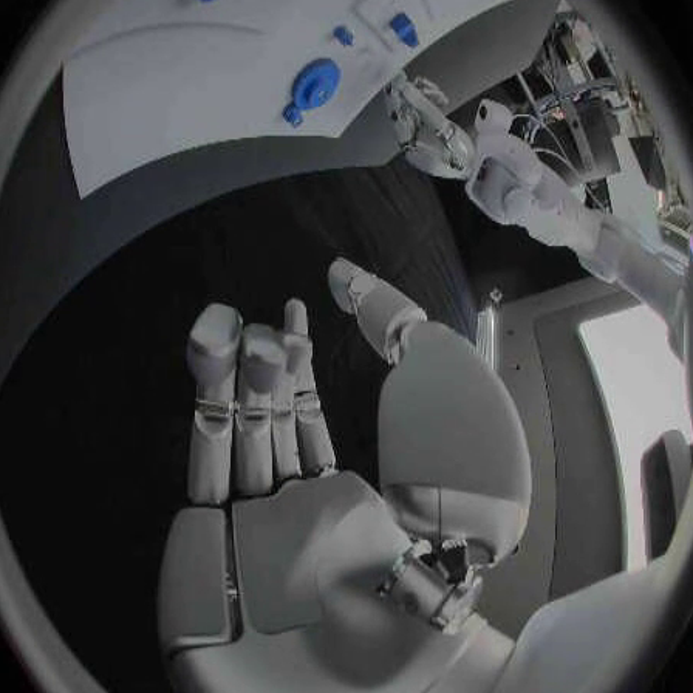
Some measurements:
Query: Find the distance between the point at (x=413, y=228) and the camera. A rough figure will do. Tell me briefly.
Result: Close to 62 inches.
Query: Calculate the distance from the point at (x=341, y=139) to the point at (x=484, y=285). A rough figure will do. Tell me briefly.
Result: 129 inches
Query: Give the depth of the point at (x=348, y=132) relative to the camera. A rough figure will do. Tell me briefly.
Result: Its depth is about 13 inches.
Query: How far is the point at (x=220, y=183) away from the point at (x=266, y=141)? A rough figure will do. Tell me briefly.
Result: ~3 inches
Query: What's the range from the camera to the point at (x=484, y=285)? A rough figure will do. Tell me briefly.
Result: I'd estimate 109 inches.
